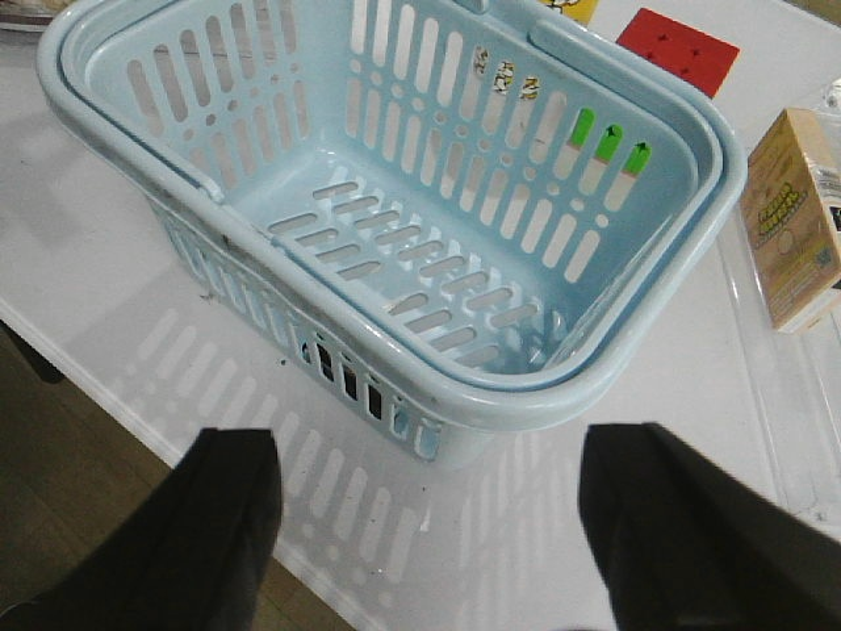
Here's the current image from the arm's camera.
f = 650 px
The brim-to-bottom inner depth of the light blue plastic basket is 180 mm.
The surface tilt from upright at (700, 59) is 88°.
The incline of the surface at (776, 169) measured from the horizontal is 89°.
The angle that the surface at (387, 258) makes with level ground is 1°.
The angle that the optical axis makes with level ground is 59°.
